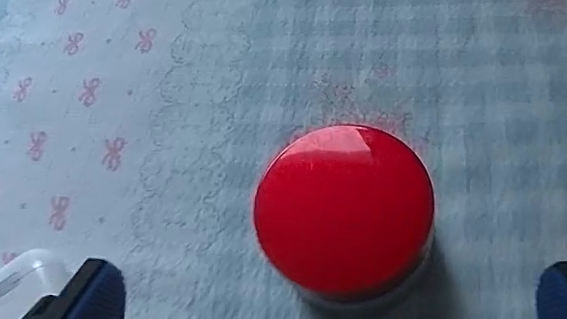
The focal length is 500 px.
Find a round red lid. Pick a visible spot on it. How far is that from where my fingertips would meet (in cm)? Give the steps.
Where the fingertips would meet: pixel (331, 261), depth ~ 12.9 cm
Round red lid: pixel (345, 208), depth ~ 14.2 cm
Forward = object depth - fingertip depth = 14.2 - 12.9 = 1.3 cm
Right of the fingertips ~ 0.4 cm
Down from the fingertips ~ -1.2 cm
Distance = sqrt(forward**2 + right**2 + down**2) = sqrt(1.3**2 + 0.4**2 + (-1.2)**2) = 1.8 cm
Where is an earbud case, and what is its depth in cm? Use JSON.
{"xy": [14, 284], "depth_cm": 16.6}
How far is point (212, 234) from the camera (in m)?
0.183
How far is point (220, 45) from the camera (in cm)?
22.7
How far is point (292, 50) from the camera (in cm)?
21.9
